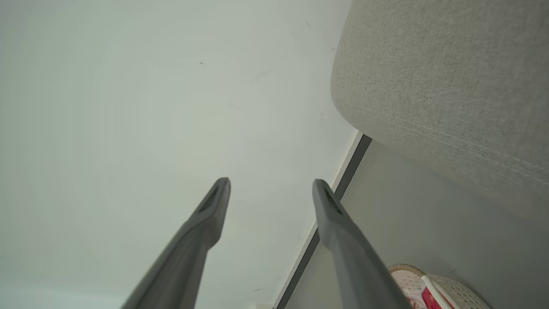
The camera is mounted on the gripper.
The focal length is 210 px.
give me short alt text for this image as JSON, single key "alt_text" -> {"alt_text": "Tilted gripper view of a pale wall, a fabric-covered piece of furniture and a woven basket on the floor"}
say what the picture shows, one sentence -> A tilted view past two gripper fingers shows a plain wall with a skirting strip, the rounded corner of an upholstered piece at upper right, and part of a woven basket with something red and white in it at the bottom.
Give an estimate of the distance between pixel 292,195 and the seat at 450,77. Roughly is fine. -> Estimated: 66 centimetres.
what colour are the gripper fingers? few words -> Dark grey
Find the distance between the seat at 450,77 and the camera. Roughly is fine. -> Roughly 16 centimetres.
